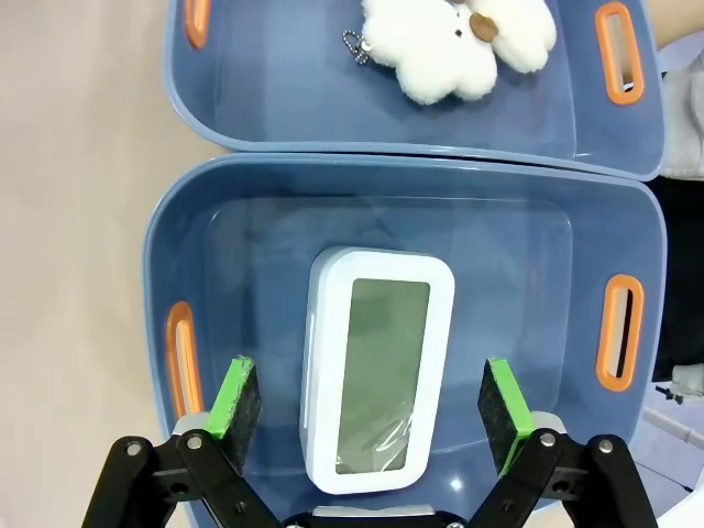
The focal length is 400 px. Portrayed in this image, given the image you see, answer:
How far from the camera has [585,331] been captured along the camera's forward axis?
0.251m

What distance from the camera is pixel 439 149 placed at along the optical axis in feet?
0.507

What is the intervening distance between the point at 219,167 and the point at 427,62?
0.435 ft

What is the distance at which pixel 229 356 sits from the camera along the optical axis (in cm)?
22.9

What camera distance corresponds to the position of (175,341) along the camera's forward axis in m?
0.165

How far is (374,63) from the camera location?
229mm

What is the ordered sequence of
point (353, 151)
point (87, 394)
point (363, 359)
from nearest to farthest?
point (353, 151) → point (363, 359) → point (87, 394)

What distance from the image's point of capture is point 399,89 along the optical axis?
23.4 centimetres

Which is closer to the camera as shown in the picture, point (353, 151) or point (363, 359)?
point (353, 151)

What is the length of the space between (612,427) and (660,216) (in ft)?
0.470

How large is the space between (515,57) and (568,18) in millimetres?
108

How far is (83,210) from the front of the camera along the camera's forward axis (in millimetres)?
207

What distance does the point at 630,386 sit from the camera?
20.7cm

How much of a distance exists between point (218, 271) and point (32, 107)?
0.183 metres

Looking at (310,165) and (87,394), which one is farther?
(87,394)

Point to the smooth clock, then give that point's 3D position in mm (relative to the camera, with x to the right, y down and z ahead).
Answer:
(376, 369), at (12, 49, 197)

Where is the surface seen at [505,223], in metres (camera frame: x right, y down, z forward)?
(0.104, -0.032, 0.255)

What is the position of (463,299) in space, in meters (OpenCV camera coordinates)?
(0.074, 0.019, 0.259)
